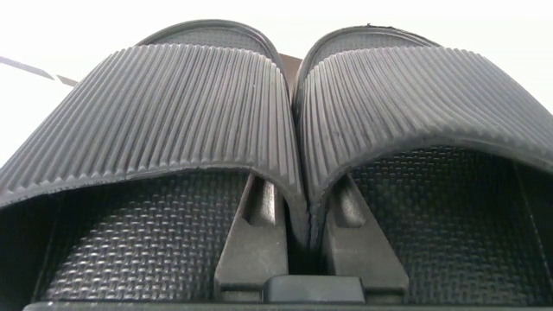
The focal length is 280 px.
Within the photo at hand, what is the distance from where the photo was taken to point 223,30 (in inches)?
5.34

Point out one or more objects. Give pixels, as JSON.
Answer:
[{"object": "black slippers", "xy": [199, 121]}]
